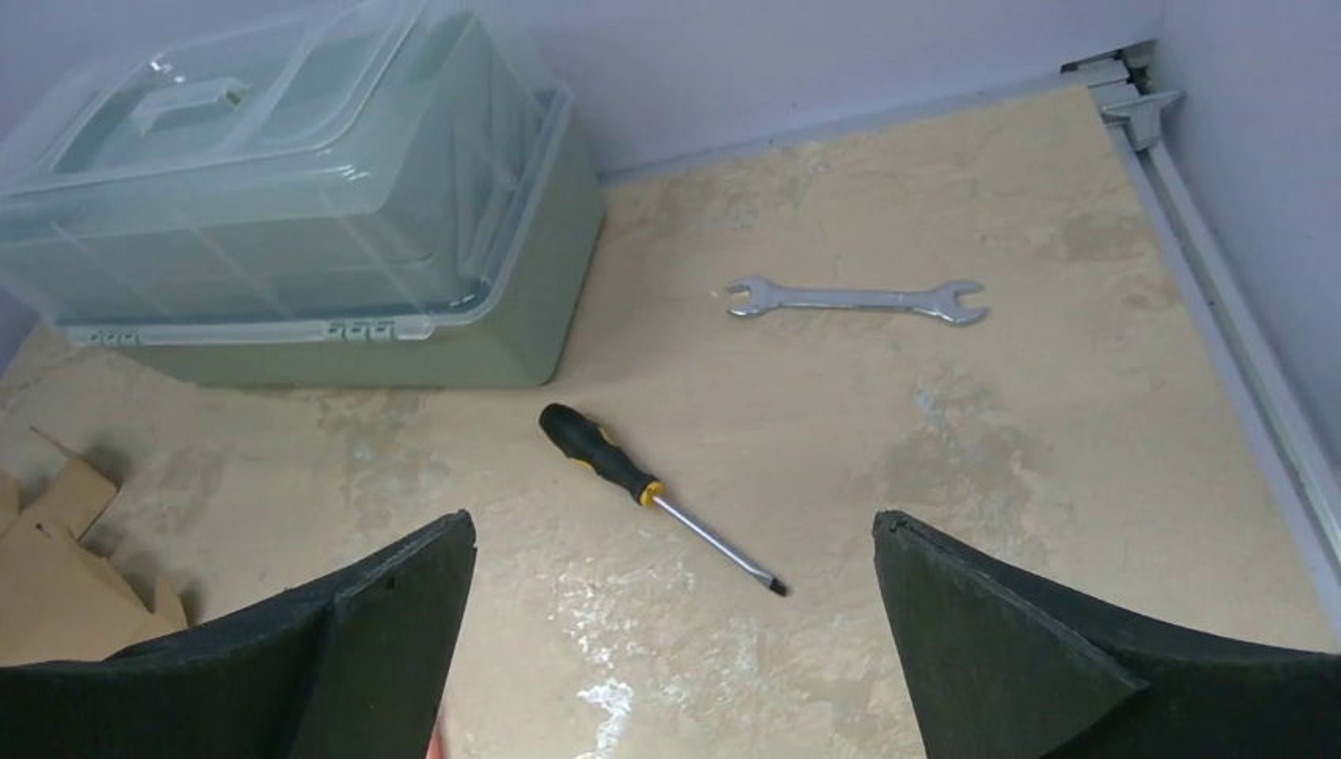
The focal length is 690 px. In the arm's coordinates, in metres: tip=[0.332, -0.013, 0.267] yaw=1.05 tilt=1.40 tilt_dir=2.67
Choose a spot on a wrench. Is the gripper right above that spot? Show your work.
Wrench: pixel (933, 301)
Going straight down, the gripper lands at: (831, 697)
Offset right in the picture ~ 0.095 m
Offset up in the picture ~ 0.231 m
Picture right, in the arm's axes = (cos(yaw), sin(yaw)) = (cos(1.05), sin(1.05)) = (0.498, 0.867)
Picture up, in the arm's axes = (-sin(yaw), cos(yaw)) = (-0.867, 0.498)
Move = offset right * picture right + offset up * picture up = 0.095 * (0.498, 0.867) + 0.231 * (-0.867, 0.498) = (-0.153, 0.197) m
Goal = tip + move = (0.332, -0.013) + (-0.153, 0.197) = (0.179, 0.184) m
Distance to move = sqrt((-0.153)**2 + 0.197**2) = 0.249 m
Lined up (within 0.02 m)? 0.249 >= 0.02, so no
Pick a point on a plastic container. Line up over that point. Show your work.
Plastic container: pixel (263, 177)
Going straight down, the gripper lands at: (831, 697)
Offset right in the picture ~ -0.242 m
Offset up in the picture ~ 0.233 m
Picture right, in the arm's axes = (cos(yaw), sin(yaw)) = (cos(1.05), sin(1.05)) = (0.498, 0.867)
Picture up, in the arm's axes = (-sin(yaw), cos(yaw)) = (-0.867, 0.498)
Move = offset right * picture right + offset up * picture up = -0.242 * (0.498, 0.867) + 0.233 * (-0.867, 0.498) = (-0.323, -0.094) m
Goal = tip + move = (0.332, -0.013) + (-0.323, -0.094) = (0.009, -0.107) m
Distance to move = sqrt((-0.323)**2 + (-0.094)**2) = 0.336 m
Lined up before the move (within 0.02 m)? 0.336 >= 0.02, so no
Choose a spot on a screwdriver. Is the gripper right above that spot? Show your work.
Screwdriver: pixel (574, 434)
Going straight down, the gripper lands at: (831, 697)
Offset right in the picture ~ -0.142 m
Offset up in the picture ~ 0.161 m
Picture right, in the arm's axes = (cos(yaw), sin(yaw)) = (cos(1.05), sin(1.05)) = (0.498, 0.867)
Picture up, in the arm's axes = (-sin(yaw), cos(yaw)) = (-0.867, 0.498)
Move = offset right * picture right + offset up * picture up = -0.142 * (0.498, 0.867) + 0.161 * (-0.867, 0.498) = (-0.210, -0.043) m
Goal = tip + move = (0.332, -0.013) + (-0.210, -0.043) = (0.122, -0.056) m
Distance to move = sqrt((-0.210)**2 + (-0.043)**2) = 0.214 m
Lined up (within 0.02 m)? 0.214 >= 0.02, so no
